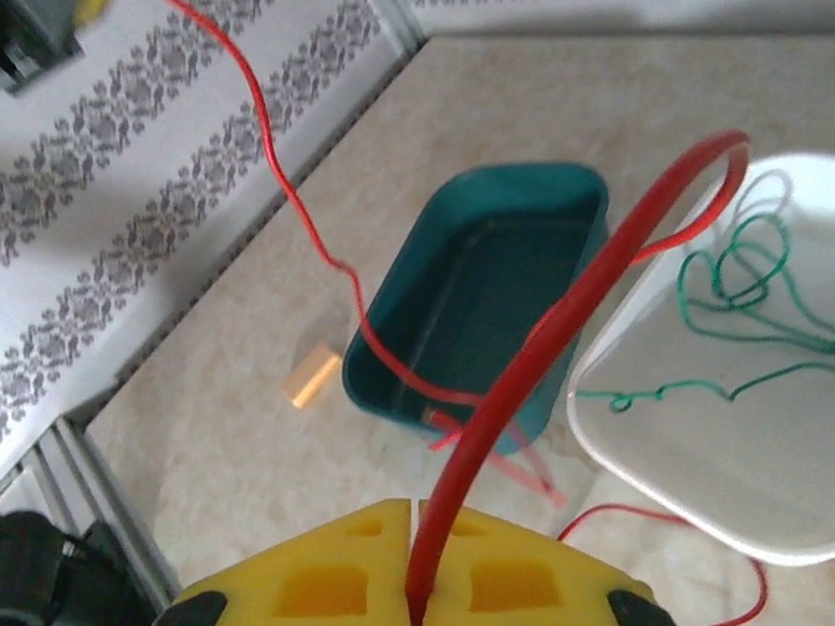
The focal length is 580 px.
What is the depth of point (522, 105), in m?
0.649
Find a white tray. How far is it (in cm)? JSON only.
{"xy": [759, 504], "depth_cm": 32.5}
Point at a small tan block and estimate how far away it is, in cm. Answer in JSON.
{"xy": [311, 376], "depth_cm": 54.1}
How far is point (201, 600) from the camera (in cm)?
6.2
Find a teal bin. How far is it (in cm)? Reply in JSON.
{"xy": [486, 283], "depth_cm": 51.9}
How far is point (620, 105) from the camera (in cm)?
57.1
